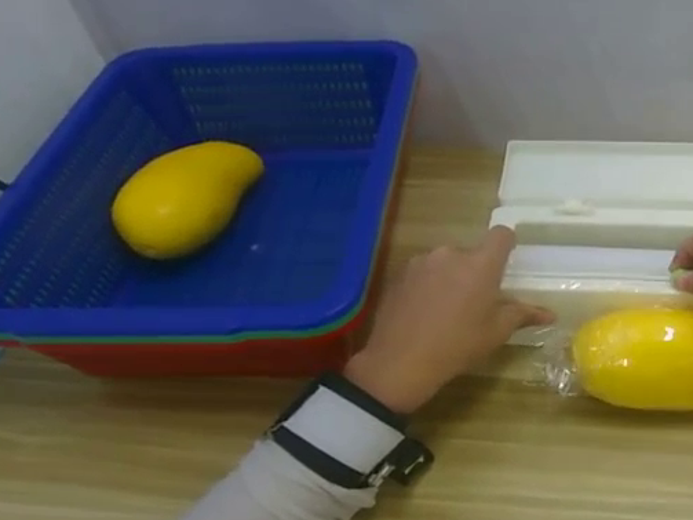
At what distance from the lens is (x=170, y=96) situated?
0.712 m

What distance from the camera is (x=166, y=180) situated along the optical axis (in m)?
0.616

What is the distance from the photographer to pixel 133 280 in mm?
608

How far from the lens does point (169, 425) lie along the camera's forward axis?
540 millimetres

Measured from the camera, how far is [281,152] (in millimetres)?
717

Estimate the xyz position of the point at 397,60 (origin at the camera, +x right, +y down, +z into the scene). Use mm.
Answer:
(46, -179, 615)

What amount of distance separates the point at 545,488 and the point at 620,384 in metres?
0.088

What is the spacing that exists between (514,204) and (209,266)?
25.3 cm

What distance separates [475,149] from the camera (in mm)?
674

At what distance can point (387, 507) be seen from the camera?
43.7 cm

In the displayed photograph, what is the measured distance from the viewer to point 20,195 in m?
0.578

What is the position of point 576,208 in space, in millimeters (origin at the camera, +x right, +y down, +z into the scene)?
(165, -43, 496)

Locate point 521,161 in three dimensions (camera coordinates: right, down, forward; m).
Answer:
(0.133, -0.085, 0.540)

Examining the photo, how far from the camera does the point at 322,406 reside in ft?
1.256
